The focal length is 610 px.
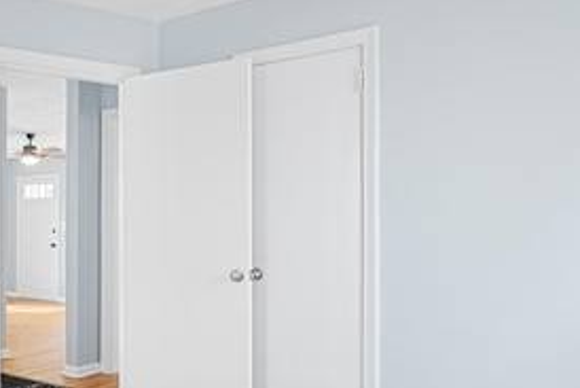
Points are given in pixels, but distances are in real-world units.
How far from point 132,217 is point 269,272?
2.80ft

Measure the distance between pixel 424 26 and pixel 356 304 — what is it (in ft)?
4.24

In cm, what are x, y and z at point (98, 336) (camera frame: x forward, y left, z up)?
(457, 151, -113)

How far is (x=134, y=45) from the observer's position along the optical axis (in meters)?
3.62

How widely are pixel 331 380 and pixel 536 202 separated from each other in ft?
3.96

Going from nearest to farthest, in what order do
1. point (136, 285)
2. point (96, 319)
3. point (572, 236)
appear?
point (572, 236) < point (136, 285) < point (96, 319)

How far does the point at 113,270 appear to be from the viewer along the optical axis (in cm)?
454

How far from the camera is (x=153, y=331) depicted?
3.32 meters

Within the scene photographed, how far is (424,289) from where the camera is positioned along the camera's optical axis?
2925 millimetres

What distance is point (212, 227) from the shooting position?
3.21m

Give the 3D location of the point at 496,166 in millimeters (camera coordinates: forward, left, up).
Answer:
(2836, -820, 100)

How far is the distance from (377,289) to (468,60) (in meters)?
1.07

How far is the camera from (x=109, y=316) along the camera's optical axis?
458 cm

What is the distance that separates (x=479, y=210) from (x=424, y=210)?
0.22 metres

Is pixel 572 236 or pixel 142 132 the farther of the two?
pixel 142 132

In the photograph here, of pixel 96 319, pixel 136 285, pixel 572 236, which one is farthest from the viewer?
pixel 96 319

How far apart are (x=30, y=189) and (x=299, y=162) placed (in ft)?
25.8

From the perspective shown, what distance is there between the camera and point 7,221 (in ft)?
31.5

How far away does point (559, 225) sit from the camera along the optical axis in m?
2.72

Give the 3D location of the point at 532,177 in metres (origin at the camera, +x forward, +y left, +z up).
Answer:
(2.78, -0.94, 0.05)

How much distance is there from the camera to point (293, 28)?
3.28m

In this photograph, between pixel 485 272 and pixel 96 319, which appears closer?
pixel 485 272

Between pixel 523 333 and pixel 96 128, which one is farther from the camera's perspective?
pixel 96 128
